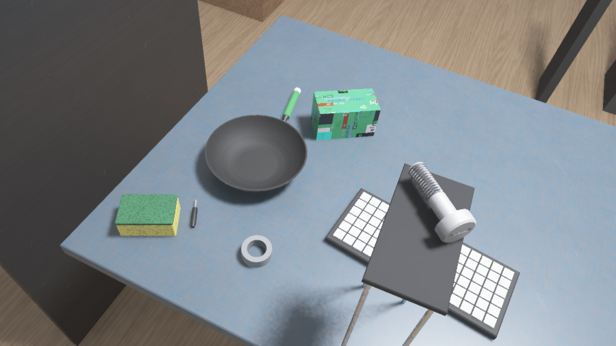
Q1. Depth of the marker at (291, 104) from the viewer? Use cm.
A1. 96.8

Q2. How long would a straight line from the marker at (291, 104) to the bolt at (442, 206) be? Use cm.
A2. 57.2

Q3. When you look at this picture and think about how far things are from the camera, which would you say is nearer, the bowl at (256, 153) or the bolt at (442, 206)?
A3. bolt

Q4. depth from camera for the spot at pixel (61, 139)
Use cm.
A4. 103.0

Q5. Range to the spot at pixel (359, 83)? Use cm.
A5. 105.2

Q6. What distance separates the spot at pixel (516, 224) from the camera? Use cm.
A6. 83.4

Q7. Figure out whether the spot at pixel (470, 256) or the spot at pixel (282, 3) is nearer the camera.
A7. spot at pixel (470, 256)

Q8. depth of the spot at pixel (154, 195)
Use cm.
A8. 76.3

